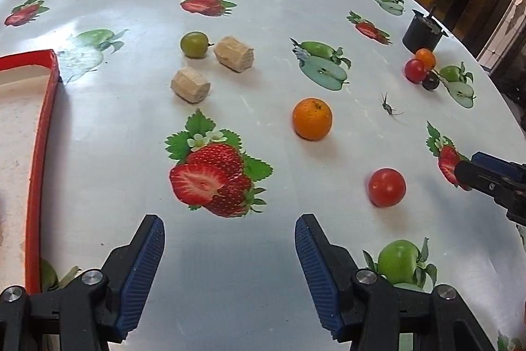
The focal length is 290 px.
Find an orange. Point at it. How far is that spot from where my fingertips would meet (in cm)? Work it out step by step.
Where the fingertips would meet: pixel (227, 221), depth ≈ 13.1 cm
Orange: pixel (312, 114), depth ≈ 22.0 cm
Ahead = object depth − fingertip depth = 22.0 − 13.1 = 8.9 cm
Right of the fingertips ≈ 6.6 cm
Down from the fingertips ≈ -5.9 cm
Distance = √(ahead² + right² + down²) = √(8.9² + 6.6² + (-5.9)²) = 12.6 cm
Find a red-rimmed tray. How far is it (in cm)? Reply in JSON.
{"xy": [15, 87], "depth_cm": 22.3}
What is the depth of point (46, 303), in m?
0.065
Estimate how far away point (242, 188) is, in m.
0.202
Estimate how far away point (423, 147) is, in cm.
25.7
